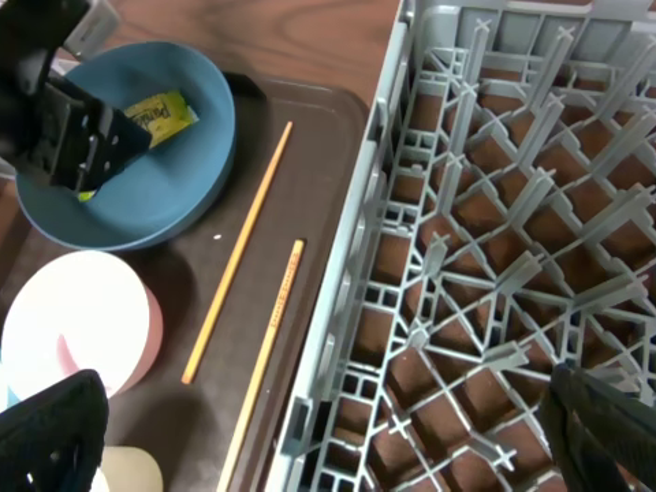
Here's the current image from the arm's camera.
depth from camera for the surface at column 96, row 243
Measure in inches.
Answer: 14.3
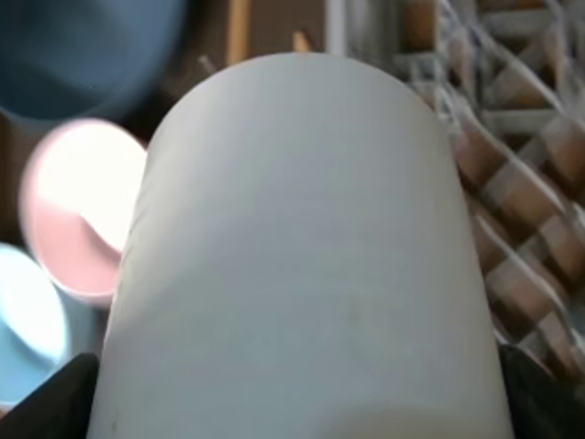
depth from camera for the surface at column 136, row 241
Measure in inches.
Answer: 3.6
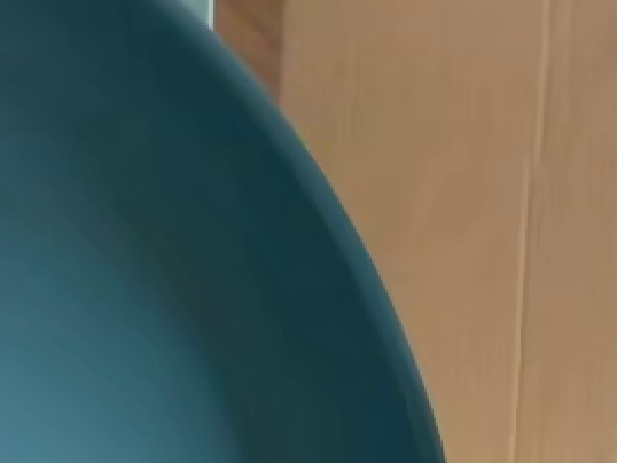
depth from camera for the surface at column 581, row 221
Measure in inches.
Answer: 14.6
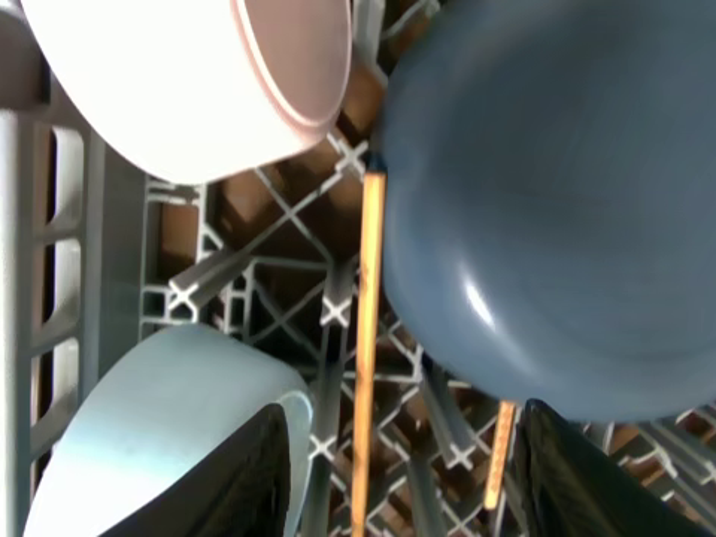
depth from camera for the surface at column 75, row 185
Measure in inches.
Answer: 7.4
